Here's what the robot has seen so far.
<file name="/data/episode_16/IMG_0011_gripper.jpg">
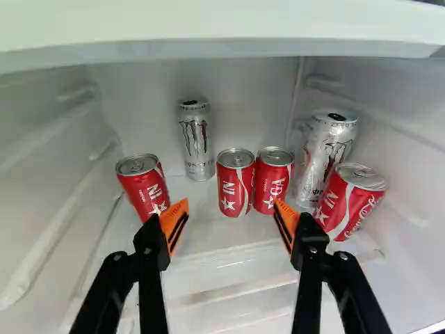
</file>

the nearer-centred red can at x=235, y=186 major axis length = 11.1 centimetres
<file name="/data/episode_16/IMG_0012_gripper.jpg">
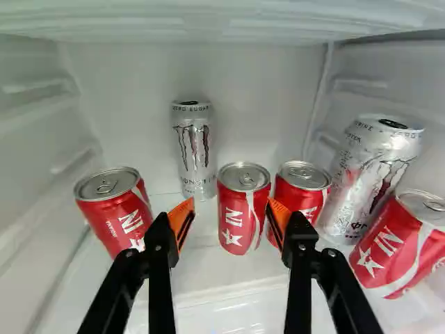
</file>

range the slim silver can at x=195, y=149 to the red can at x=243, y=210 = 11.5 centimetres
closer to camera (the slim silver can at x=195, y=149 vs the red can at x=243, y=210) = the red can
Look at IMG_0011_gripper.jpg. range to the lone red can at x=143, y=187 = 22.0 centimetres
